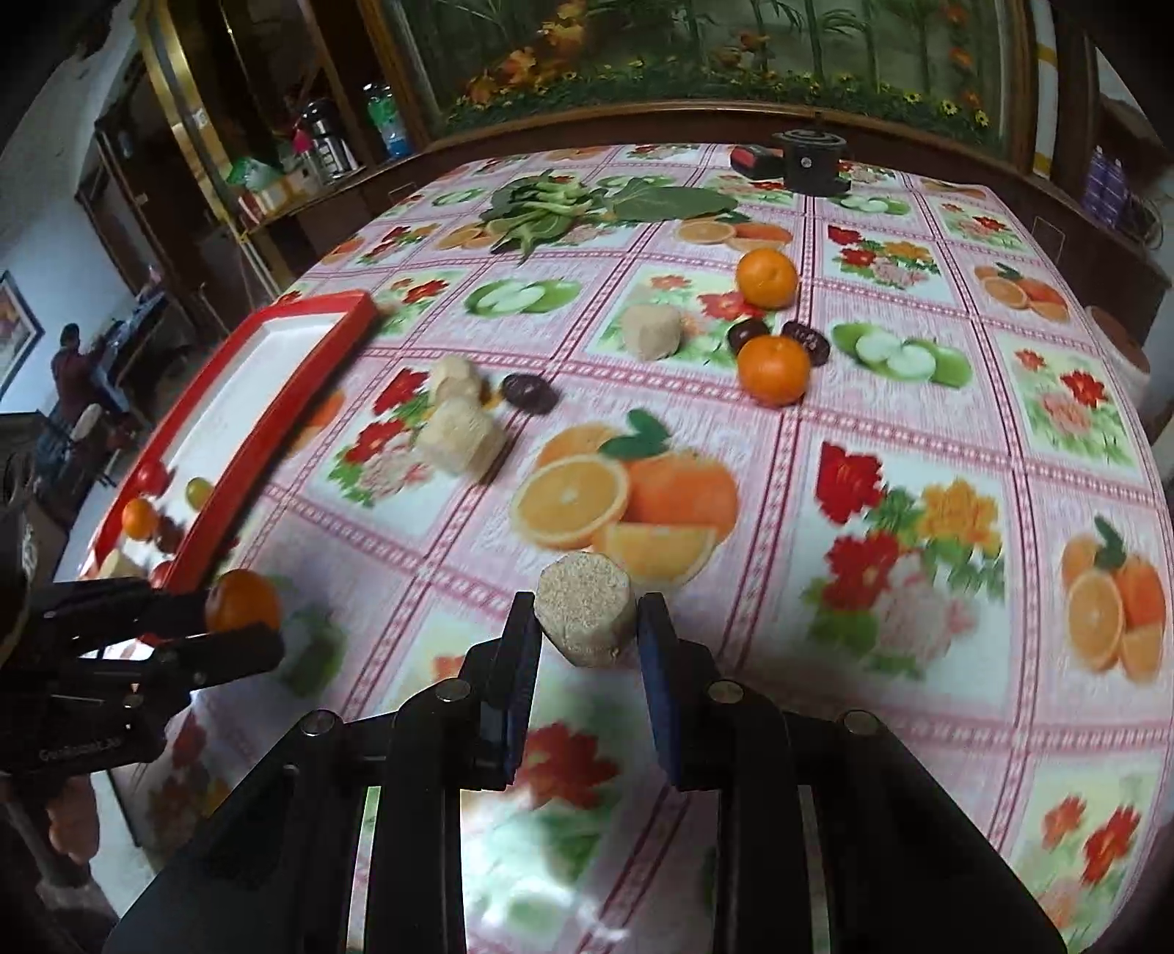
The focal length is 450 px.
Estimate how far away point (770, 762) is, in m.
0.057
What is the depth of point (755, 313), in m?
0.228
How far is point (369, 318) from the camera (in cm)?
29.3
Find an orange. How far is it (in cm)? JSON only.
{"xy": [768, 279], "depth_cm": 20.9}
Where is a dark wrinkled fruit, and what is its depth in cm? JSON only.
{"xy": [527, 392], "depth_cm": 20.2}
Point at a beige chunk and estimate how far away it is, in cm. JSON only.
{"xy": [585, 604], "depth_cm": 10.3}
